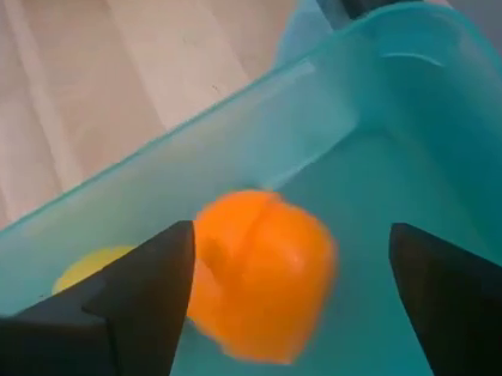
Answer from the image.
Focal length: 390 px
Work out how far the gripper fingertips are from the orange toy fruit seen at (x=266, y=252).
0.012 m.

